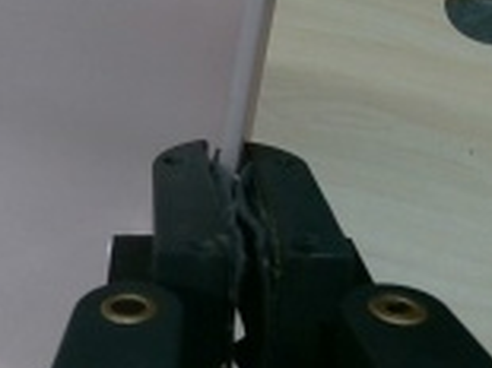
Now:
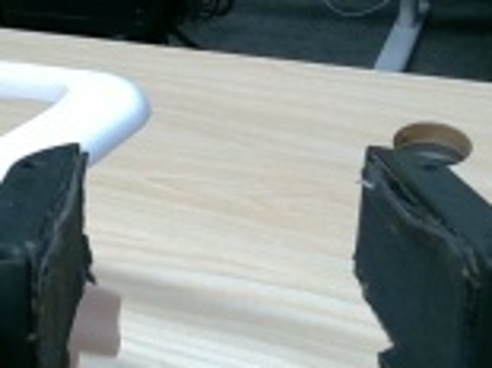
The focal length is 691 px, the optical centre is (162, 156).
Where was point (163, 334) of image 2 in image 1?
hidden
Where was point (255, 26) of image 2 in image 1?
out of view
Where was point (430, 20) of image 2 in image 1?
out of view
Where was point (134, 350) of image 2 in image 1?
hidden
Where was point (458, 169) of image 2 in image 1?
out of view
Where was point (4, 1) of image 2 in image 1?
out of view
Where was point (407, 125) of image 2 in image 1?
out of view
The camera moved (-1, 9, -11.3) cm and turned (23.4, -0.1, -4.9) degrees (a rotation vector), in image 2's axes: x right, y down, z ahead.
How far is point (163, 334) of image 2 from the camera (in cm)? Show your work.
Same point in image 1: hidden, so can't triangulate
Depth by eye ≈ 36.4 cm
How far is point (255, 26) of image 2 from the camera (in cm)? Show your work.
Same point in image 1: out of view, so can't triangulate
Depth by eye ≈ 188.1 cm
